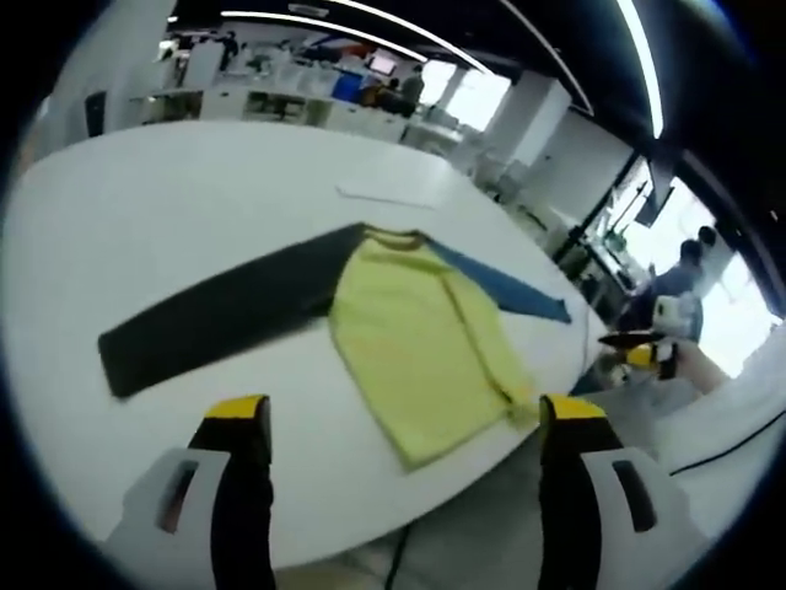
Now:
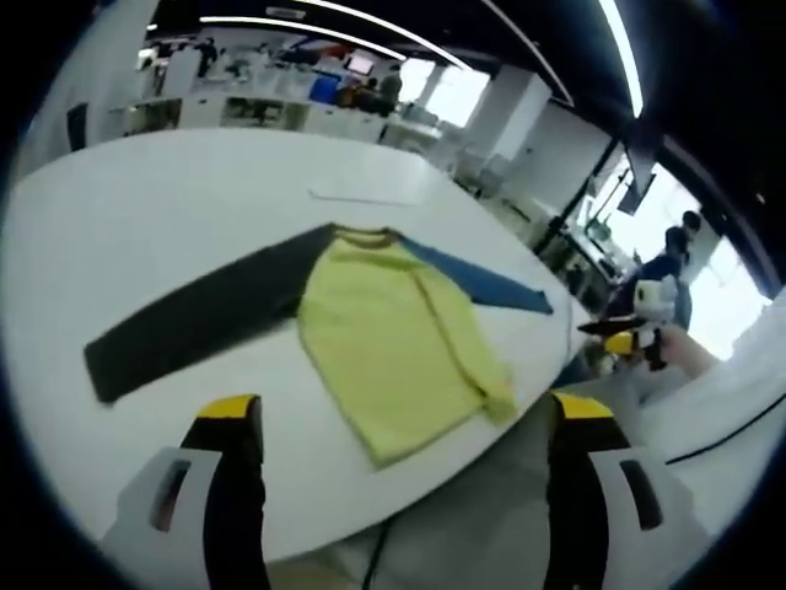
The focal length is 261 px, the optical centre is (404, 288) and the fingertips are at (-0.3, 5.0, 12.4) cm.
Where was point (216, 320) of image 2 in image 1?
[243, 316]
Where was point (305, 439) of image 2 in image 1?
[333, 440]
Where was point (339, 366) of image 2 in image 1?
[371, 368]
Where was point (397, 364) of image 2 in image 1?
[427, 367]
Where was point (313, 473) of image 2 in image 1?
[341, 475]
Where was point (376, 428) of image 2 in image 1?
[406, 430]
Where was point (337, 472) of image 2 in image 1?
[365, 474]
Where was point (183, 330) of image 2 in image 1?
[207, 324]
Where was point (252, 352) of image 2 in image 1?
[281, 350]
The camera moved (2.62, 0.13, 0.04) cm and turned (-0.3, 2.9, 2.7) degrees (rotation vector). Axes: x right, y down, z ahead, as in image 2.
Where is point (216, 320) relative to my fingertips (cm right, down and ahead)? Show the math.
Same point in image 1: (243, 316)
Lens distortion: too large to triangulate
Estimated depth ≈ 24.6 cm
Right of the camera ≈ -21.9 cm
Down from the camera ≈ 3.7 cm
From the fingertips = (right, down, depth) − fingertips = (-21.9, 3.7, 24.6) − (-0.3, 5.0, 12.4) = (-21.6, -1.3, 12.2) cm
Would the fingertips close on that exact spot? no
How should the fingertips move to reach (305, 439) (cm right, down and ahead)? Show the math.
Same point in image 1: (333, 440)
Lens distortion: too large to triangulate
Estimated depth ≈ 20.8 cm
Right of the camera ≈ -9.5 cm
Down from the camera ≈ 14.5 cm
From the fingertips = (right, down, depth) − fingertips = (-9.5, 14.5, 20.8) − (-0.3, 5.0, 12.4) = (-9.2, 9.5, 8.4) cm
Would the fingertips close on that exact spot? no
